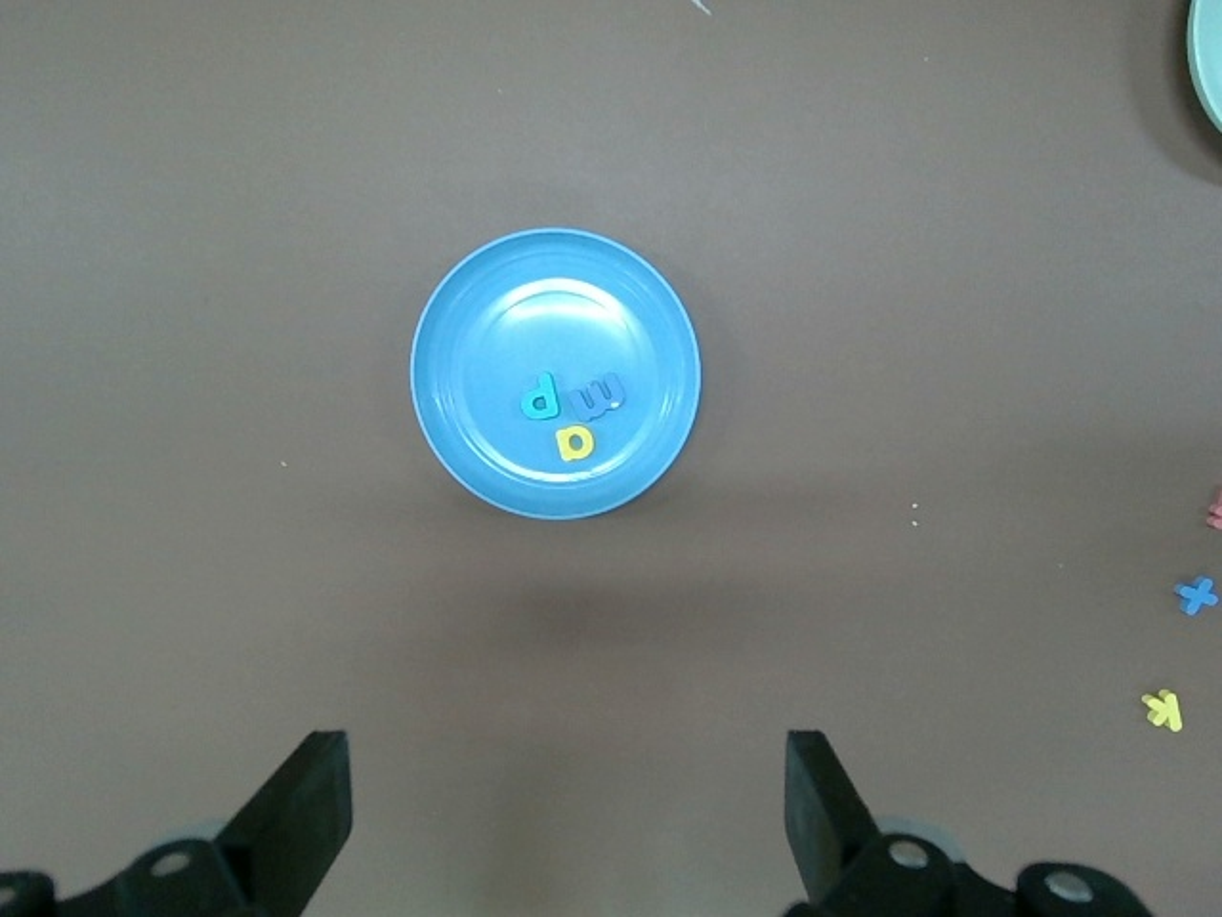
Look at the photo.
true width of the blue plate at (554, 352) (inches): 7.7
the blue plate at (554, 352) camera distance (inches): 20.4
